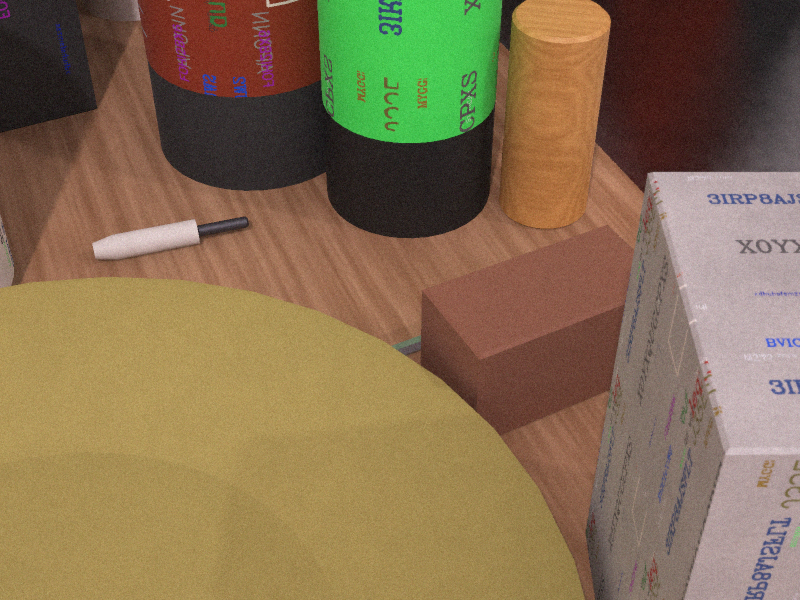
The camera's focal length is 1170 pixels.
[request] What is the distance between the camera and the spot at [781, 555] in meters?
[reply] 0.199
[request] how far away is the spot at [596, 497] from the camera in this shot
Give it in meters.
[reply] 0.298
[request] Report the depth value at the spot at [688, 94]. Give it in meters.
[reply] 1.625
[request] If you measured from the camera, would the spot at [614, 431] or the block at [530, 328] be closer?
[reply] spot at [614, 431]
